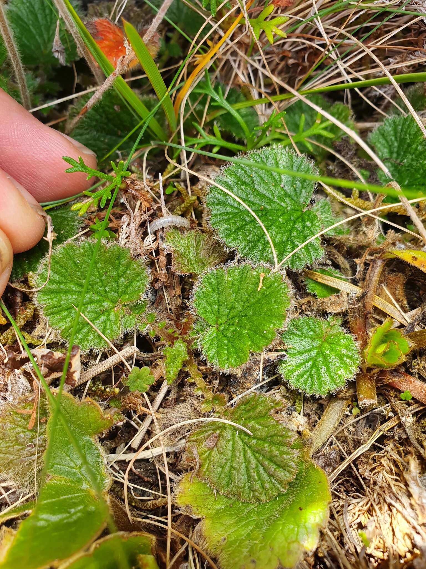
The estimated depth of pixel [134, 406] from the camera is 10.9 centimeters.
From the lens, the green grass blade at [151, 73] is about 11.1 centimeters away.
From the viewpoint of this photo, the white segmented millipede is 11.7 centimeters away.
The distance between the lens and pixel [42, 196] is 12.0 centimeters.
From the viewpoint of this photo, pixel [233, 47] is 12.9 centimeters away.
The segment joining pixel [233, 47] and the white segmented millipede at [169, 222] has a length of 5.2 centimeters.
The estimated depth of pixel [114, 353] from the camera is 11.2 centimeters.
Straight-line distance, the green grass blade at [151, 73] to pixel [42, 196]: 4.0 centimeters.
